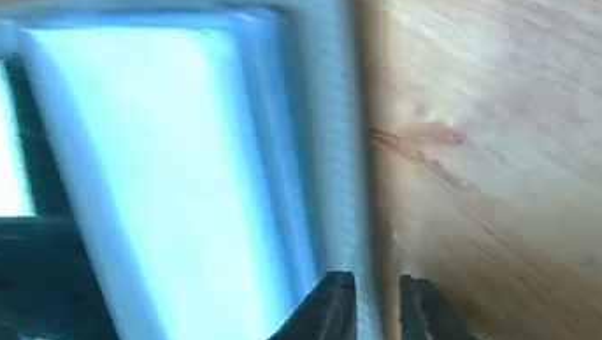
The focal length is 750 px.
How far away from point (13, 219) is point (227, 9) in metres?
0.078

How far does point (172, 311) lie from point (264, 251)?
0.117 feet

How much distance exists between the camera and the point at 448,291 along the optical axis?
143 mm

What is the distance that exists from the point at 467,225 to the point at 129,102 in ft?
0.235

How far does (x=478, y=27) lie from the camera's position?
4.82 inches

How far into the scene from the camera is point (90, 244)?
7.16 inches

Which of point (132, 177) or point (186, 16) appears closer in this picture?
point (186, 16)

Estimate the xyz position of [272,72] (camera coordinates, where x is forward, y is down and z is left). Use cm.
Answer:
(14.0, -1.8, 0.5)

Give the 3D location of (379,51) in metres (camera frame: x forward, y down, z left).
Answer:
(0.141, -0.022, -0.015)

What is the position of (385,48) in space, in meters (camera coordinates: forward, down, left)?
(0.139, -0.022, -0.016)

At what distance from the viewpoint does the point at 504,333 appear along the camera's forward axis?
0.134 metres

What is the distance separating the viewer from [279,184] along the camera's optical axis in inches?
5.82

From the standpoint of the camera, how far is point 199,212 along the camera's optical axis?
0.522 ft

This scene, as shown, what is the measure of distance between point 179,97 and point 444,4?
54 mm

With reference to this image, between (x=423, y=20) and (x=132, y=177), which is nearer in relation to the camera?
(x=423, y=20)

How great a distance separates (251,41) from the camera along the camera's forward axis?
13.7 centimetres

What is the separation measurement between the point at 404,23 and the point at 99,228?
87 millimetres

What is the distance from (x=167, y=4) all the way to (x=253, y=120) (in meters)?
0.035

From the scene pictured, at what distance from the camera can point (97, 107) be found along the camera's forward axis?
0.530ft

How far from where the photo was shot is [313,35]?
142 millimetres
